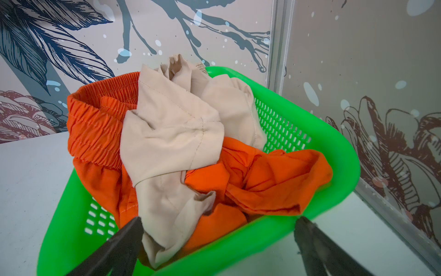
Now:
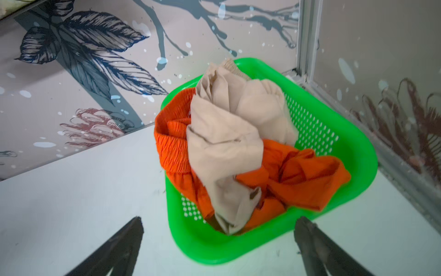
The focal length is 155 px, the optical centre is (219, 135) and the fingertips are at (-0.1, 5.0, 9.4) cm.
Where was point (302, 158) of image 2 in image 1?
[272, 156]
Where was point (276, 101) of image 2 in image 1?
[245, 98]
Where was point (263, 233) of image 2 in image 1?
[211, 256]
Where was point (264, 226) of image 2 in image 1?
[213, 246]
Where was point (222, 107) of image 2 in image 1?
[179, 85]
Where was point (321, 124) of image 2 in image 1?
[292, 127]
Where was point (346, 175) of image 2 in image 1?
[328, 169]
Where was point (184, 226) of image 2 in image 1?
[72, 249]
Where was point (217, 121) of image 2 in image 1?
[169, 101]
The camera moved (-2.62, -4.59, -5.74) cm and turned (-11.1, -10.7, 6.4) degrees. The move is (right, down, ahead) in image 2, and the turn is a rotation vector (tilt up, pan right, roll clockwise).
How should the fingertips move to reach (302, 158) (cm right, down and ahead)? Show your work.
Match in image 1: (272, 156)
Lens distortion: small
With the camera's turn undone = (272, 156) rotated by (11.1, 10.7, -6.4) degrees = (307, 118)
Parallax in y = 118 - 158 = -40 px
Pixels from centre = 118 - 135 = -17 px
Depth = (focal length · move down - pixels from centre · move ahead) / parallax = (155 · (-4.59) - (-17) · (-5.74)) / (-40) = (-711.45 - 97.58) / (-40) = -809.03 / (-40) = 20.2 cm
Right of the camera ≈ 10.8 cm
Down from the camera ≈ 2.8 cm
From the fingertips = (right, down, depth) - fingertips = (10.8, 2.8, 20.2) - (-0.1, 5.0, 9.4) = (10.9, -2.2, 10.8) cm
If I closed now, would that point be between the fingertips? no
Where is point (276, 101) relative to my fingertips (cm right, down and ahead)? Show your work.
Match in image 1: (245, 98)
Lens distortion: small
With the camera's turn undone = (245, 98) rotated by (11.1, 10.7, -6.4) degrees = (273, 57)
Parallax in y = 57 - 101 = -44 px
Pixels from centre = 57 - 135 = -78 px
Depth = (focal length · move down - pixels from centre · move ahead) / parallax = (155 · (-4.59) - (-78) · (-5.74)) / (-44) = (-711.45 - 447.72) / (-44) = -1159.17 / (-44) = 26.3 cm
Right of the camera ≈ 9.8 cm
Down from the camera ≈ -5.5 cm
From the fingertips = (right, down, depth) - fingertips = (9.8, -5.5, 26.3) - (-0.1, 5.0, 9.4) = (9.9, -10.5, 16.9) cm
If I closed now, would that point be between the fingertips? no
